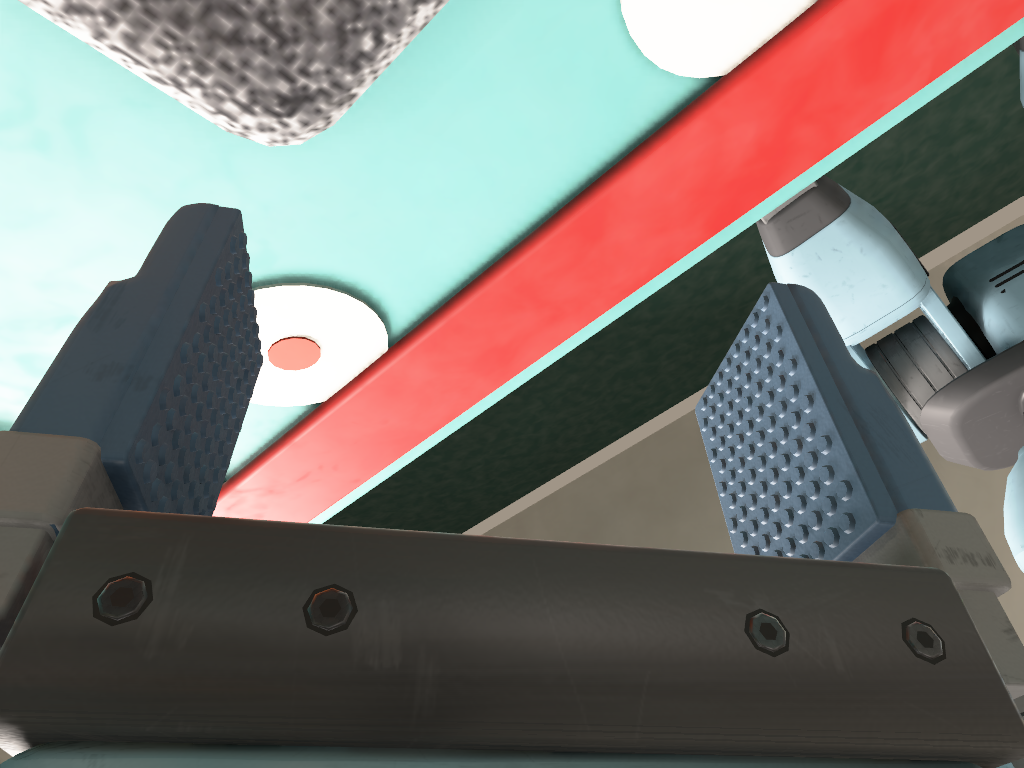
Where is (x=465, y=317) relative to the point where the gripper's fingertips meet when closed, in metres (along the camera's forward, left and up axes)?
(0.258, 0.026, 0.027)

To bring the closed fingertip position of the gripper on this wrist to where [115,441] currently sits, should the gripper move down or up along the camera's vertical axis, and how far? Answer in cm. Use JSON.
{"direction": "down", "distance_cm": 1.9}

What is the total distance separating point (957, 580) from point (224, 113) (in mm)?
225

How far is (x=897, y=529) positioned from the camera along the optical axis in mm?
89

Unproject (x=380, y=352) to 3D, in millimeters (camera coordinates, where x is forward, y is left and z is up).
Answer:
(407, 82, 20)

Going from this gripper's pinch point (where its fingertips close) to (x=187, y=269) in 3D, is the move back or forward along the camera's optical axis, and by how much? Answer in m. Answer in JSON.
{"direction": "back", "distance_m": 0.033}

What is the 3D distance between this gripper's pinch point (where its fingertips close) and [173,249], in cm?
5.9

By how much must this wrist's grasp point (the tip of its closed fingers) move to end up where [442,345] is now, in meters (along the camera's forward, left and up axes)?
(0.273, 0.041, 0.012)

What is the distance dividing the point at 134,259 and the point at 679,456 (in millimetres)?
2160

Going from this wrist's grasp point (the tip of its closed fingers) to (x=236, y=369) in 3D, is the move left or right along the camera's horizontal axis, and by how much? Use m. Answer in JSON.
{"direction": "left", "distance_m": 0.047}

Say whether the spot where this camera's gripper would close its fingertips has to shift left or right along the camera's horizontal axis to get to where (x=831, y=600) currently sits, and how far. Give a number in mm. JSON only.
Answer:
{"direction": "right", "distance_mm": 36}

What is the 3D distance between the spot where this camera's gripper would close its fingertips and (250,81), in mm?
132

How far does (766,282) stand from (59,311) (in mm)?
1777

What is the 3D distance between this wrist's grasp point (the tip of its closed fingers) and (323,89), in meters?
0.129

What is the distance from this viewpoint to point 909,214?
1.740 m

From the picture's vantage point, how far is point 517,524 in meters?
2.653

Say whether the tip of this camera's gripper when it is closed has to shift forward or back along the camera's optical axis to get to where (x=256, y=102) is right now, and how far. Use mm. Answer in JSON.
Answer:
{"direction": "forward", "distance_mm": 76}

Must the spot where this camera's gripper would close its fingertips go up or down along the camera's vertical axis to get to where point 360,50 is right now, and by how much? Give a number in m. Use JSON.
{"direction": "up", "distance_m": 0.092}

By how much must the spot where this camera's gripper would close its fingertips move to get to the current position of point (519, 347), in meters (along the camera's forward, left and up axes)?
(0.296, -0.007, 0.012)

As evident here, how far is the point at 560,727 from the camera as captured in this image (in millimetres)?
57
